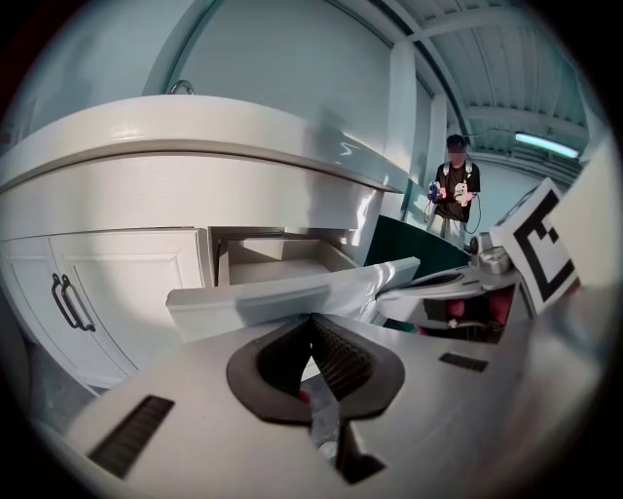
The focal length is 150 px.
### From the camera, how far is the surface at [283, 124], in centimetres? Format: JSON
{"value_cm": 13.2}

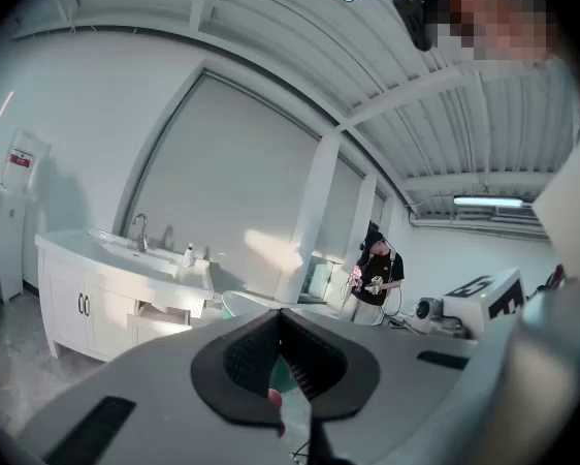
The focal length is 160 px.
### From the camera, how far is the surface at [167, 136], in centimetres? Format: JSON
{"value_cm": 95.3}

